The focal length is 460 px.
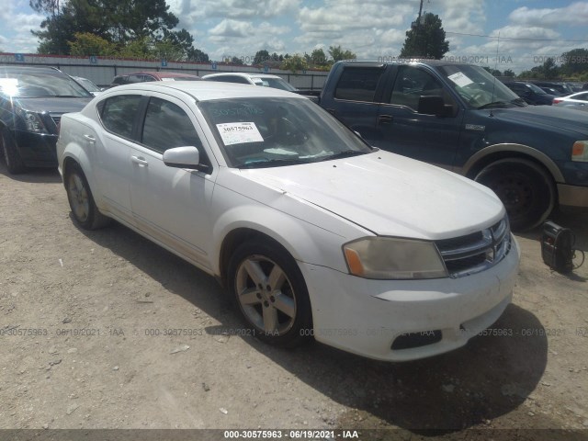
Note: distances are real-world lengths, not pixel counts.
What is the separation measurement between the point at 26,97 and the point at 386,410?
745cm

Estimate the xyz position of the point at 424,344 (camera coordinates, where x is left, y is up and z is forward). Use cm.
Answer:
(-71, -68, 253)

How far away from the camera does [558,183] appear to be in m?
4.88

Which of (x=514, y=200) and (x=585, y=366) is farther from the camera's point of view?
(x=514, y=200)

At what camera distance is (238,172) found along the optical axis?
3053 millimetres

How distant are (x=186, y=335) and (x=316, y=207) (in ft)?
4.36

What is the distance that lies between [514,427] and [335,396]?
37.3 inches

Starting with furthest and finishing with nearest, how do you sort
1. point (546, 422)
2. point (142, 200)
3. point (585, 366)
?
point (142, 200)
point (585, 366)
point (546, 422)

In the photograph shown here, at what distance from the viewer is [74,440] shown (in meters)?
2.28

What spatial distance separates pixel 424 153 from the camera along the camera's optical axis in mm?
5750

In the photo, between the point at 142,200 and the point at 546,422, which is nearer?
the point at 546,422

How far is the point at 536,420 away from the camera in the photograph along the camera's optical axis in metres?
2.50

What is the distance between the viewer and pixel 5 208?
560cm

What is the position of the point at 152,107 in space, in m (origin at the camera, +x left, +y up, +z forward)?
(1.18, 0.94, 3.86)

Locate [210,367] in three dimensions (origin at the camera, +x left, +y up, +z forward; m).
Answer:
(0.51, -0.90, 2.84)

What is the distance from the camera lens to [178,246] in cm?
356

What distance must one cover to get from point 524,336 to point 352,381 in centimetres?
139

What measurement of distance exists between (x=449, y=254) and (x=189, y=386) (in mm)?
1647

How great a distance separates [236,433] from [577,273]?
3.55m

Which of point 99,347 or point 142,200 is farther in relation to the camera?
point 142,200

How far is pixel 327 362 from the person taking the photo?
2889 mm

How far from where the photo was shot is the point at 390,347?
2465mm

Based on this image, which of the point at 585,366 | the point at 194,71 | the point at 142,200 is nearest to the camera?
the point at 585,366
